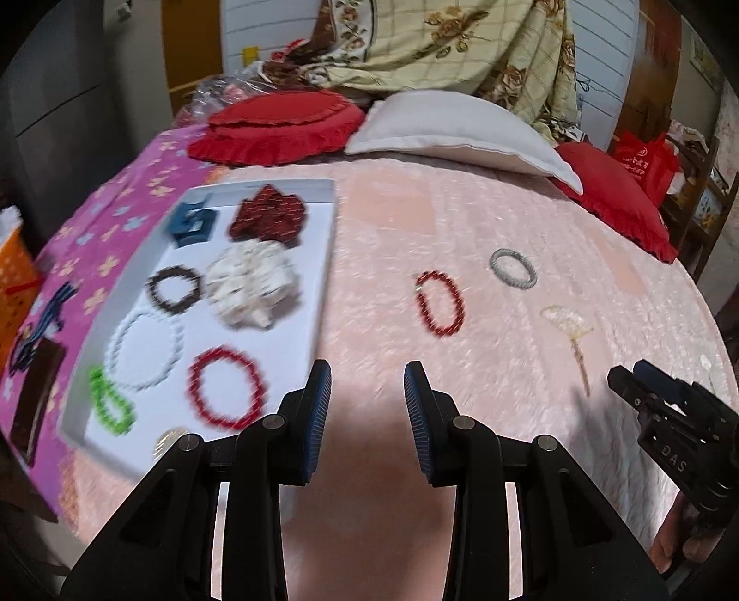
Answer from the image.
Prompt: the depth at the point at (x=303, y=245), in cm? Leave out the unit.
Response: 29

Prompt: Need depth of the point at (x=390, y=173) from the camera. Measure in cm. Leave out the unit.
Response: 40

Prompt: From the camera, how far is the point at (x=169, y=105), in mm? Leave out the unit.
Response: 894

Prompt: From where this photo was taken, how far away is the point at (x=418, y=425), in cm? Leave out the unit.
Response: 9

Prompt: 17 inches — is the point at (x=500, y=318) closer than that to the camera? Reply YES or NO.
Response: YES

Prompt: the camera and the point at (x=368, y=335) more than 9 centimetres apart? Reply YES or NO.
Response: YES

